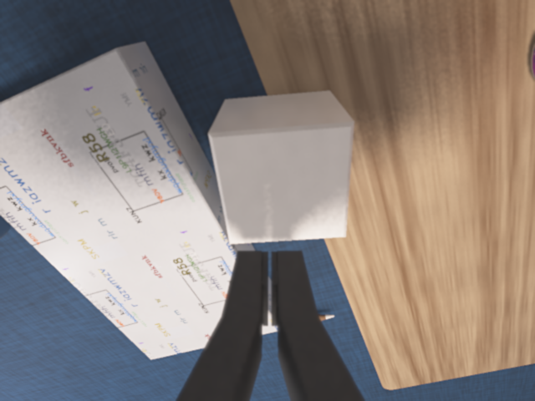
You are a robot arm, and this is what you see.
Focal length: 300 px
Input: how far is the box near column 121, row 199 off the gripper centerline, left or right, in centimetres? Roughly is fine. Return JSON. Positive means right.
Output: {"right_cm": -8}
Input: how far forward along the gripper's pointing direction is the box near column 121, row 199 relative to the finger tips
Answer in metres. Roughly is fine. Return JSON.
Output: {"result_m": 0.05}
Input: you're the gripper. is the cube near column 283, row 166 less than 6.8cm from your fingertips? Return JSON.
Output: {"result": true}
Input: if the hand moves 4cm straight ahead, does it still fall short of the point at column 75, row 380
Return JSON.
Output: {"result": true}
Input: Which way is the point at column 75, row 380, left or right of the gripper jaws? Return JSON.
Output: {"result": "left"}
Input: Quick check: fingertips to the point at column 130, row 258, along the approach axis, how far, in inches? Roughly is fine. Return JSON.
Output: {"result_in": 2}
